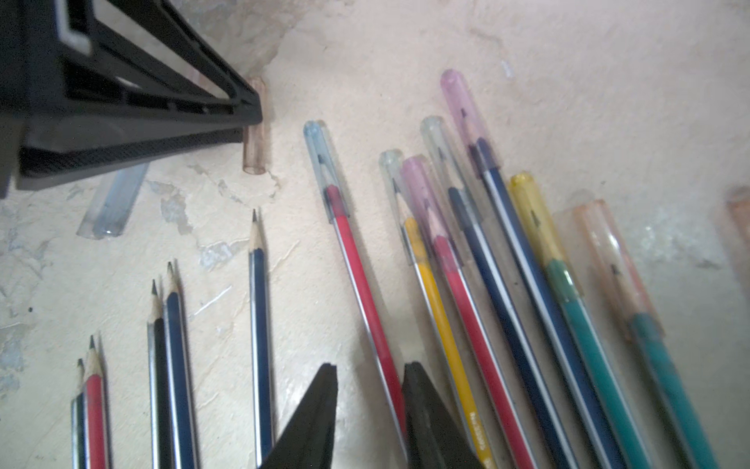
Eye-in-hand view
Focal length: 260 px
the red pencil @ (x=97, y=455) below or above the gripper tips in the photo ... Below
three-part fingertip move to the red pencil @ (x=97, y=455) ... Left by 13 centimeters; down by 5 centimeters; forward by 0 centimeters
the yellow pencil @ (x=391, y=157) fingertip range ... 9 centimeters
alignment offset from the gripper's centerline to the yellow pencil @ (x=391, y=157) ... Right by 1 centimeter; up by 6 centimeters
